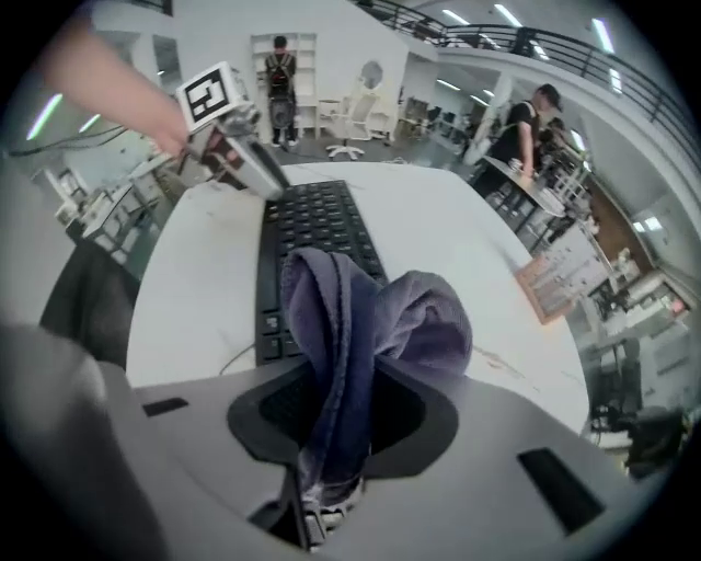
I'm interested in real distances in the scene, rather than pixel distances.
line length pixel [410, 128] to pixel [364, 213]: 4.6 m
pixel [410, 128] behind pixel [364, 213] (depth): 2.8 m
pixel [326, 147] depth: 2.2 m
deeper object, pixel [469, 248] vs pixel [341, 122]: pixel [341, 122]
